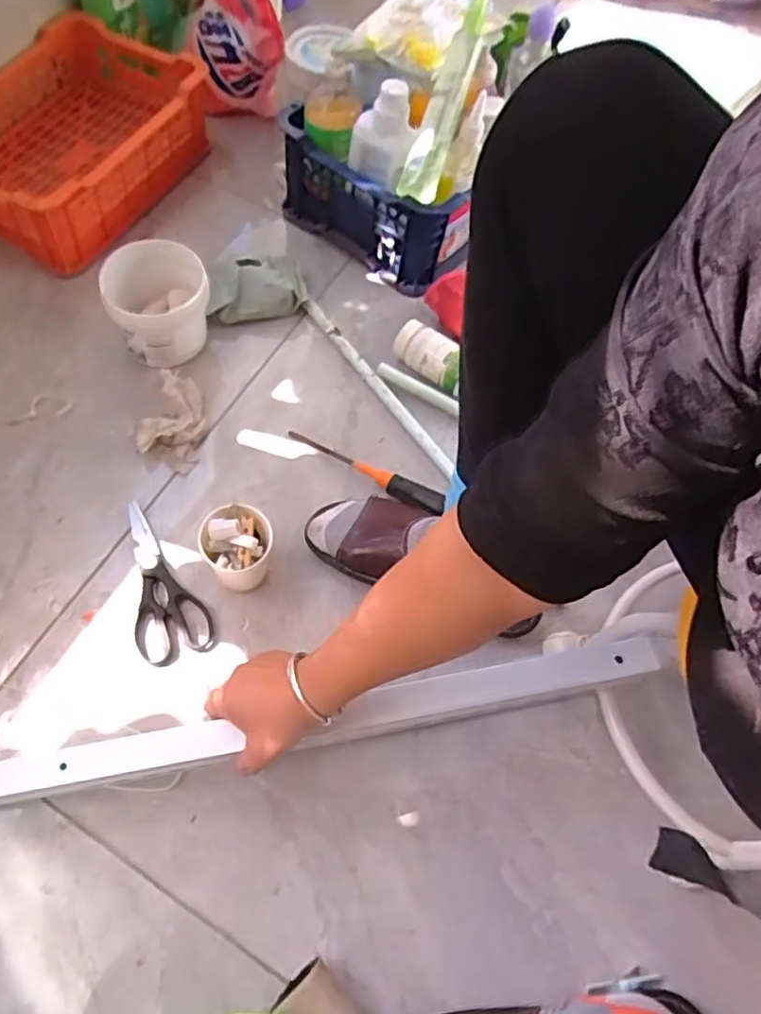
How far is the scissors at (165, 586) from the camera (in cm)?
69.9
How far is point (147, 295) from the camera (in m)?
0.75
